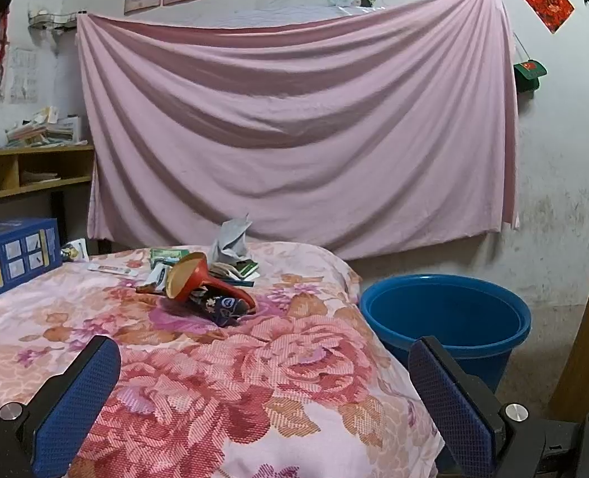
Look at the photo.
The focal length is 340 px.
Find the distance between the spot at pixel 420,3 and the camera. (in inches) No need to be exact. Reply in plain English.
Seen from the camera, the spot at pixel 420,3 lies at a depth of 44 in.
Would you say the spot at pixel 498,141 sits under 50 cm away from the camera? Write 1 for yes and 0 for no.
0
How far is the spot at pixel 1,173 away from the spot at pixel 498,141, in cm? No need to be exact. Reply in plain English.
Taking depth into account, the spot at pixel 1,173 and the spot at pixel 498,141 are 184 cm apart.
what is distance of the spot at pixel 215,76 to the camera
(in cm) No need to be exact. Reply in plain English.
The depth of the spot at pixel 215,76 is 122 cm.
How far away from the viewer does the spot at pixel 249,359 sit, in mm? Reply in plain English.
The z-distance from the camera to the spot at pixel 249,359 is 240 mm.
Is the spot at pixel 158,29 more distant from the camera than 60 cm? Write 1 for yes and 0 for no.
1
